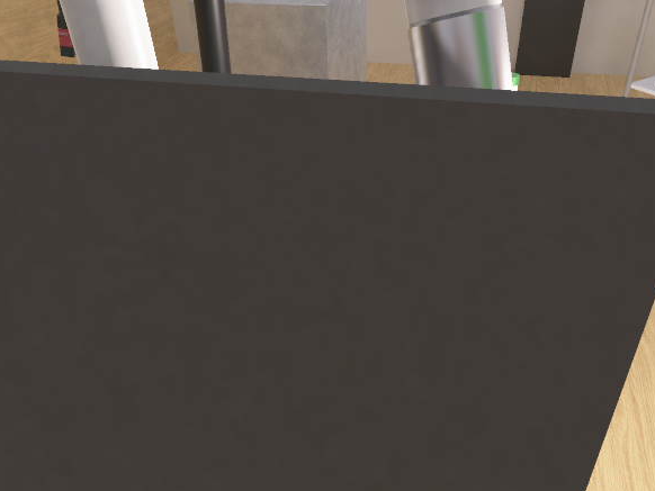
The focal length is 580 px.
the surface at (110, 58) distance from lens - 0.510 m
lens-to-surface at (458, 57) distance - 0.401 m
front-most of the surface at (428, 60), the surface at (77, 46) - the surface at (428, 60)
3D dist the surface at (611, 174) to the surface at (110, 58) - 0.420 m
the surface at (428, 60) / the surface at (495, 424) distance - 0.257 m
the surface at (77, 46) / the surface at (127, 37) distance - 0.046 m
